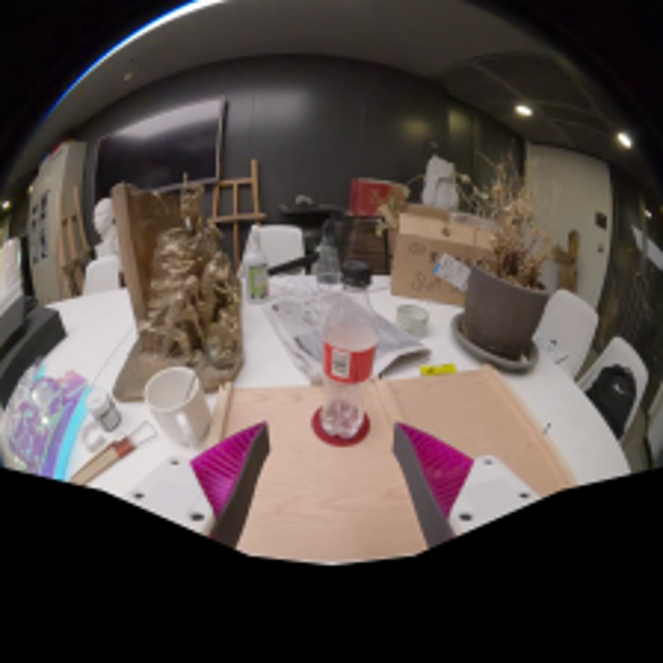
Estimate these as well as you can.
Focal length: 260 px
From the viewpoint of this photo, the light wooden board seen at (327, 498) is 269 mm away.
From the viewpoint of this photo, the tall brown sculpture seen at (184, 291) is 391 mm away.
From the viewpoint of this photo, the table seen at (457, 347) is 581 mm away.
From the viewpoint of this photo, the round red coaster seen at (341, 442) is 344 mm away.
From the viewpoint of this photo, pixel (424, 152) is 2034 mm away.
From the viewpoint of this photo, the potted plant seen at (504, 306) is 456 mm away.
